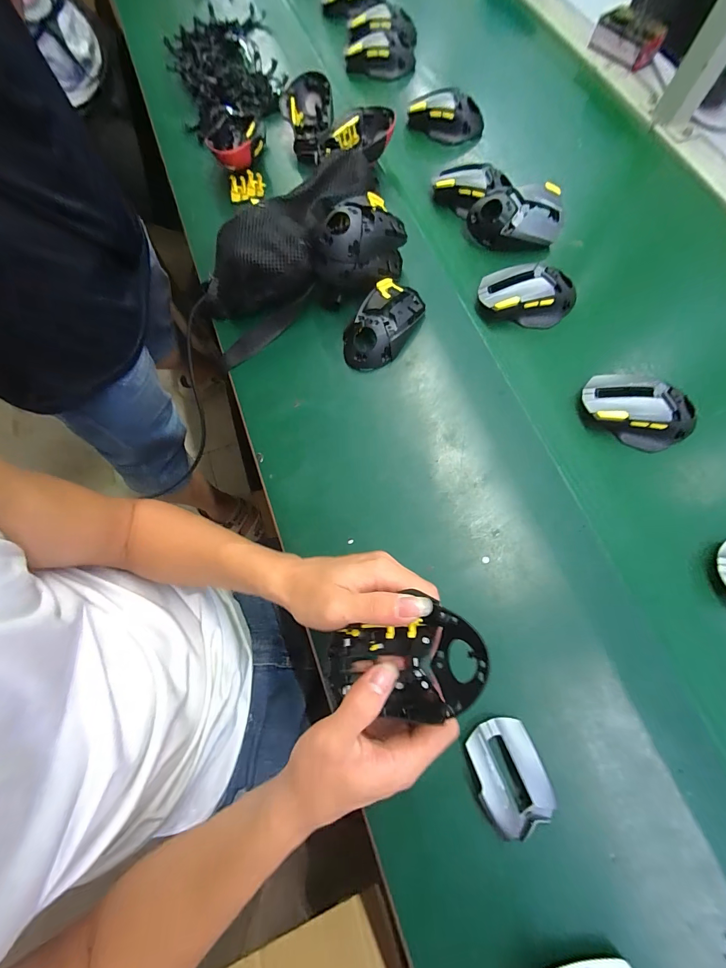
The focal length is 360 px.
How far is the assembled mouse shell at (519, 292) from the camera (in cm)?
42.6
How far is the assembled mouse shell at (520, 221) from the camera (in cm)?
45.0
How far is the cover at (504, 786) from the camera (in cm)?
29.3
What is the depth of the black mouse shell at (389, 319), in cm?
42.0
